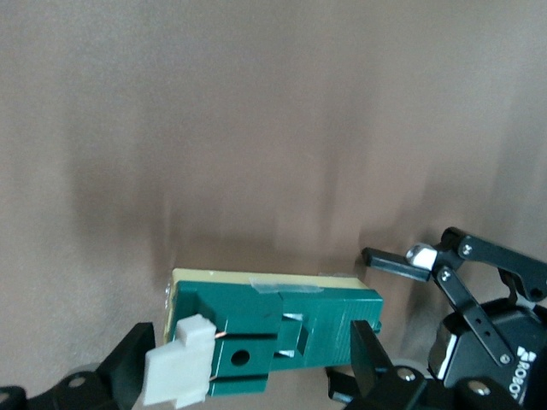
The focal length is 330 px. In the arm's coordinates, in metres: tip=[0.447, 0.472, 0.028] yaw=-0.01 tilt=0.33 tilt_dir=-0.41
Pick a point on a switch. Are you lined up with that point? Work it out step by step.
Switch: pixel (291, 329)
Going straight down, the gripper lands at: (253, 326)
Offset right in the picture: about 0.021 m
Offset up in the picture: about -0.008 m
Picture right, in the arm's axes = (cos(yaw), sin(yaw)) = (cos(-0.01), sin(-0.01)) = (1.000, -0.010)
Picture up, in the arm's axes = (-sin(yaw), cos(yaw)) = (0.010, 1.000)
Move = offset right * picture right + offset up * picture up = 0.021 * (1.000, -0.010) + (-0.008) * (0.010, 1.000) = (0.021, -0.008) m
New position = tip + move = (0.447, 0.472) + (0.021, -0.008) = (0.468, 0.464) m
Distance to move = sqrt(0.021^2 + (-0.008)^2) = 0.022 m
Lined up (within 0.02 m)? 0.022 >= 0.02, so no
